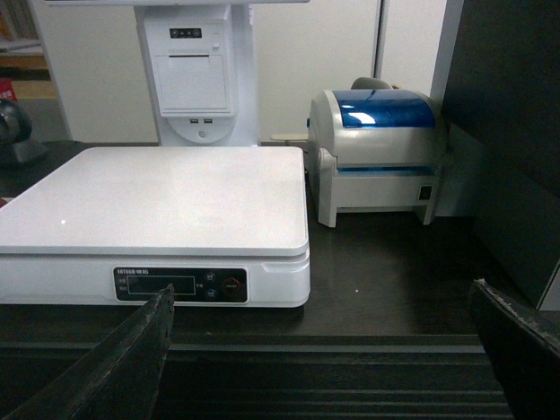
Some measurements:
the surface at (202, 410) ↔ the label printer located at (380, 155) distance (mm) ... 387
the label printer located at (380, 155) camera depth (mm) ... 491
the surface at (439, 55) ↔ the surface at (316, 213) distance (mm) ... 288
